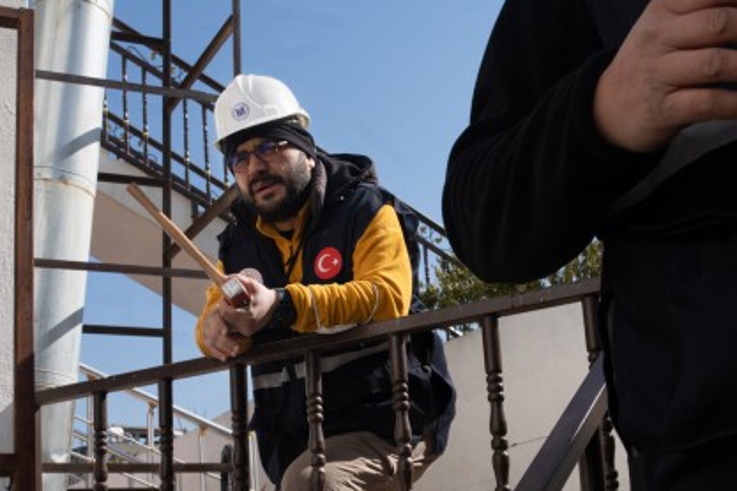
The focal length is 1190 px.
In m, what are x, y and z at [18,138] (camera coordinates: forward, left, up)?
(3.69, 1.08, 0.33)

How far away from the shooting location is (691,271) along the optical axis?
109cm

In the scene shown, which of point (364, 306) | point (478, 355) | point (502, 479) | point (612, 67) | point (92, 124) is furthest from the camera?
point (478, 355)

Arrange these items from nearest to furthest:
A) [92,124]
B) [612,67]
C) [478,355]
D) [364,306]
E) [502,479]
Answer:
[612,67] < [502,479] < [364,306] < [92,124] < [478,355]

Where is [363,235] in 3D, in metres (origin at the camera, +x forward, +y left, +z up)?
(3.65, 0.02, 0.03)

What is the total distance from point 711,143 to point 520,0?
310 mm

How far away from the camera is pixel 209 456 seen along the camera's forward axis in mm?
12186

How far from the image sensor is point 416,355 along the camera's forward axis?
3419mm

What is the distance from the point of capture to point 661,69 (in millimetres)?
1012

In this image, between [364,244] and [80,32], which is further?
[80,32]

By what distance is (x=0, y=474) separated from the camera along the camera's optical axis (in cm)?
347

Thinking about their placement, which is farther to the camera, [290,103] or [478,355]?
[478,355]

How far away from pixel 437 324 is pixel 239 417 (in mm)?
779

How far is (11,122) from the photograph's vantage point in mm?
3720

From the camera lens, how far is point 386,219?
12.1 feet

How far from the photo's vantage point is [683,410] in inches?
40.7

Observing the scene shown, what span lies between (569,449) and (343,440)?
1571 millimetres

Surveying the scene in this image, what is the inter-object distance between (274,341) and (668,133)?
234 cm

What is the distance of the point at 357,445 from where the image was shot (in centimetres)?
337

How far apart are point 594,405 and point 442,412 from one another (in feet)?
4.77

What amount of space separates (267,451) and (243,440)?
0.30 metres

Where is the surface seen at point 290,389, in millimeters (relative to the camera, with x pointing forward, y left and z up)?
(3536, 232, -431)

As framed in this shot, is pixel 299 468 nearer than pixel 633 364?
No
